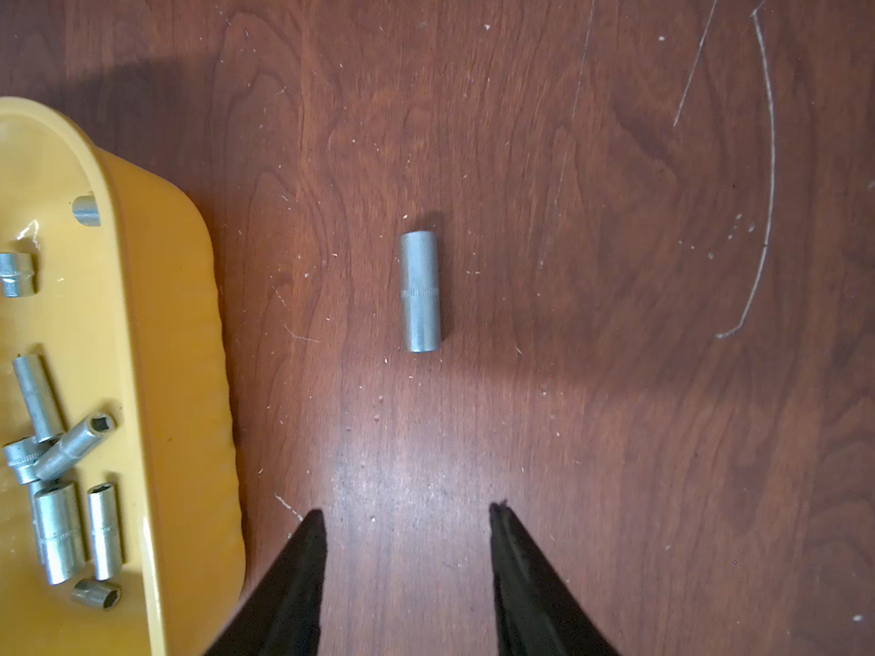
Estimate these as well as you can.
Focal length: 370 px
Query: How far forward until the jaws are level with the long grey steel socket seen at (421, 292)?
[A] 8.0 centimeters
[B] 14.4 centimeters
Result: A
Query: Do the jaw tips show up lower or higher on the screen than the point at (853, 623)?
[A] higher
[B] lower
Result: A
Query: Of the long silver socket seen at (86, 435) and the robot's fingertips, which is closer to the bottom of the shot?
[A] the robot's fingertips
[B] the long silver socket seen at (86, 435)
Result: A
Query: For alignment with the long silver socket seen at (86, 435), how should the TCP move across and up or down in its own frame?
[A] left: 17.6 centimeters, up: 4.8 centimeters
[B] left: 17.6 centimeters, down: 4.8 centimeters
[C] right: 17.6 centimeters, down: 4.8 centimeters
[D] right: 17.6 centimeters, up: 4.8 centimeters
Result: B
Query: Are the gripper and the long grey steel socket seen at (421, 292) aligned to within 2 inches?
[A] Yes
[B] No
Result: A
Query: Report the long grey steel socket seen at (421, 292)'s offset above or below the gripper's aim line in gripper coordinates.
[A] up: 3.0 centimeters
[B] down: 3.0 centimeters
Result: A
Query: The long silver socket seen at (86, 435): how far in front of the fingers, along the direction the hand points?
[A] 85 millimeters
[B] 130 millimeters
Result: A
